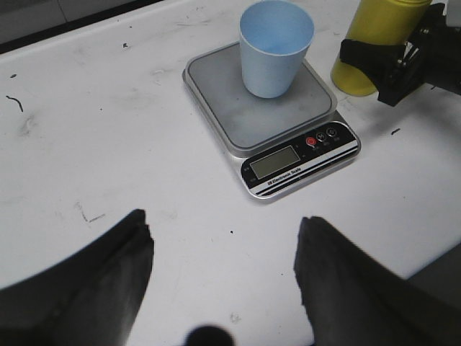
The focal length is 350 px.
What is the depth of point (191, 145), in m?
0.422
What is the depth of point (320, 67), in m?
0.488
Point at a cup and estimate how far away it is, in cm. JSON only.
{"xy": [276, 28], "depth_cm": 38.5}
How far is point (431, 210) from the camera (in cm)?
39.4
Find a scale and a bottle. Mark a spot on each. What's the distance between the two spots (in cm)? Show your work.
Scale: pixel (284, 142), depth ≈ 40.3 cm
Bottle: pixel (382, 21), depth ≈ 36.3 cm
Offset across the image ≈ 15.2 cm
Depth offset = 40.3 - 36.3 = 4.0 cm
Distance = √(offset across the image² + depth offset²) = √(15.2² + 4.0²) = 15.7 cm
